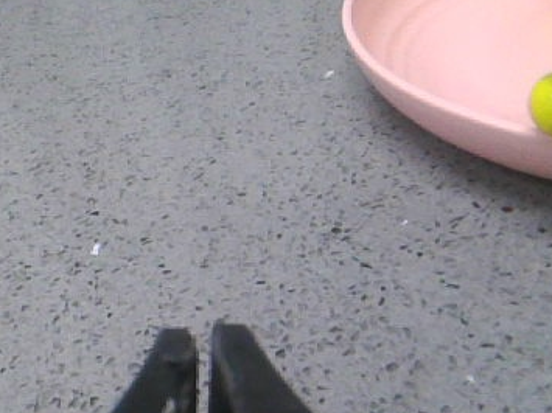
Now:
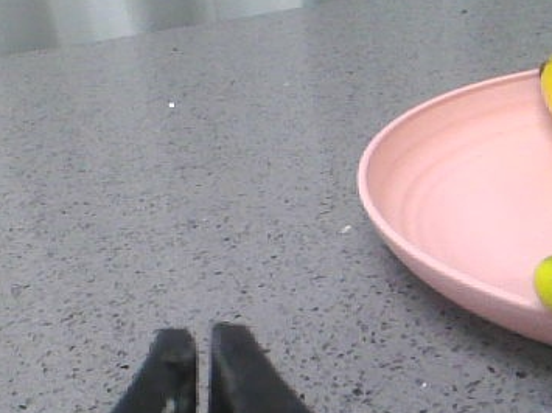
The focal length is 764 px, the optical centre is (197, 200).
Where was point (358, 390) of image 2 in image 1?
[337, 229]
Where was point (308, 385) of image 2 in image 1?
[285, 226]
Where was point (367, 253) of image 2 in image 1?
[350, 98]
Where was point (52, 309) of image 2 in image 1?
[18, 159]
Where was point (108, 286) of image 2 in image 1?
[77, 136]
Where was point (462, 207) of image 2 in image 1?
[452, 47]
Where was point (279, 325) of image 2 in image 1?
[256, 169]
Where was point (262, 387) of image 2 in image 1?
on the gripper
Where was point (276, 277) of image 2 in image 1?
[254, 123]
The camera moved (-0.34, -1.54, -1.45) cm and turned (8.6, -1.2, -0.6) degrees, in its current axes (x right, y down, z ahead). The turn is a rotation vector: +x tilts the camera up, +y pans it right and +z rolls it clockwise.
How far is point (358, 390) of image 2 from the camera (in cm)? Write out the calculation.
Match in image 1: (337, 229)
Lens distortion: small
With the camera's turn undone = (337, 229) rotated by (-8.6, 1.2, 0.6) degrees = (355, 347)
Shift in y = 347 - 390 = -43 px
Pixels from centre = 347 - 200 = 147 px
Depth = (focal length × move down - pixels from centre × move ahead) / shift = (764 × (-1.54) - 147 × (-1.45)) / (-43) = (-1176.56 - (-213.15)) / (-43) = -963.41 / (-43) = 22.4 cm
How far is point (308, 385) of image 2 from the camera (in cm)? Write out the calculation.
Match in image 1: (285, 226)
Lens distortion: small
With the camera's turn undone = (285, 226) rotated by (-8.6, 1.2, 0.6) degrees = (302, 344)
Shift in y = 344 - 385 = -41 px
Pixels from centre = 344 - 200 = 144 px
Depth = (focal length × move down - pixels from centre × move ahead) / shift = (764 × (-1.54) - 144 × (-1.45)) / (-41) = (-1176.56 - (-208.8)) / (-41) = -967.76 / (-41) = 23.6 cm
